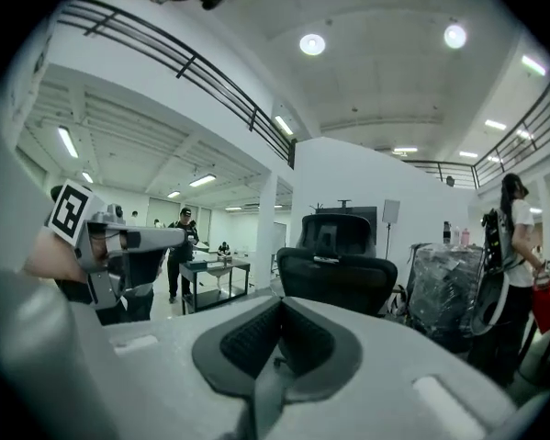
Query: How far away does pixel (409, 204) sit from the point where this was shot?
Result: The depth is 1864 millimetres.
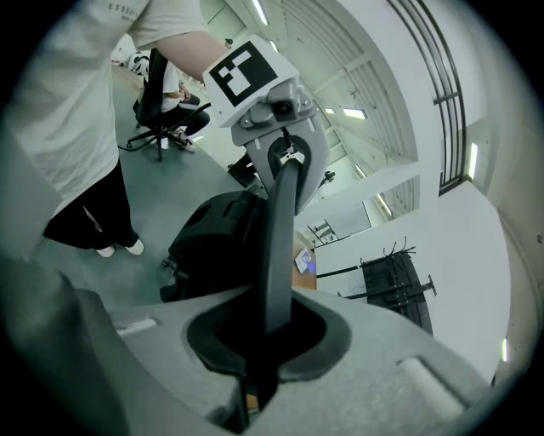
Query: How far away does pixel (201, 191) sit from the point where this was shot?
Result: The depth is 1222 millimetres.
